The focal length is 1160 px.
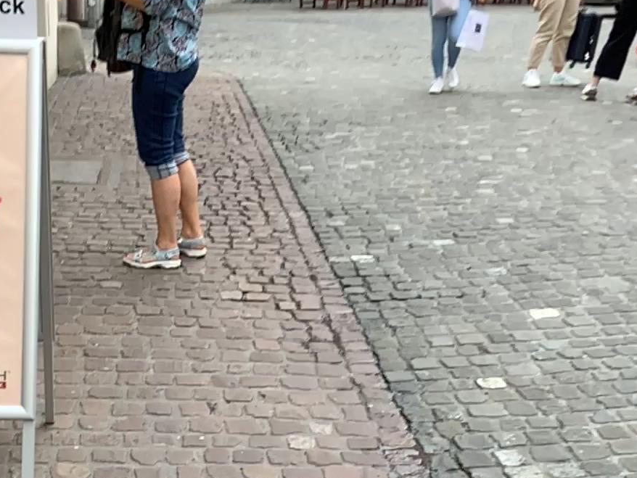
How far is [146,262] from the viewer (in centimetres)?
490

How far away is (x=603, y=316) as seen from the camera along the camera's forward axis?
4422 millimetres

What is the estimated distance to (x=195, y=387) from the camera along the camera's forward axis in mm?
3661

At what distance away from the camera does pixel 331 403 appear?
361 cm

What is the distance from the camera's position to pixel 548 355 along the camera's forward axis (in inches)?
159

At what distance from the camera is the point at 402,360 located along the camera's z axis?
400cm

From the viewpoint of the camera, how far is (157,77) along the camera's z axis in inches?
185
